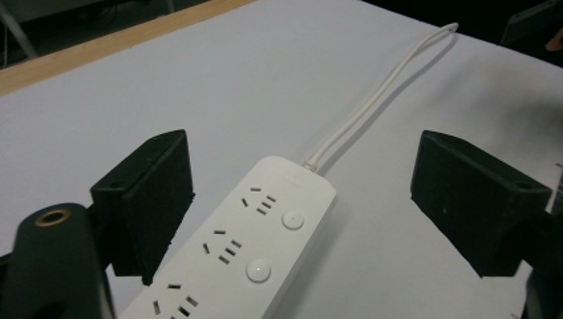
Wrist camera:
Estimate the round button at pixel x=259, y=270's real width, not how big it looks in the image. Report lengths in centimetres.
1.4 centimetres
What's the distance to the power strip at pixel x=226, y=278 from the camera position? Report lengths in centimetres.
17.3 centimetres
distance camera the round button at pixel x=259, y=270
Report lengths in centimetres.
17.6 centimetres
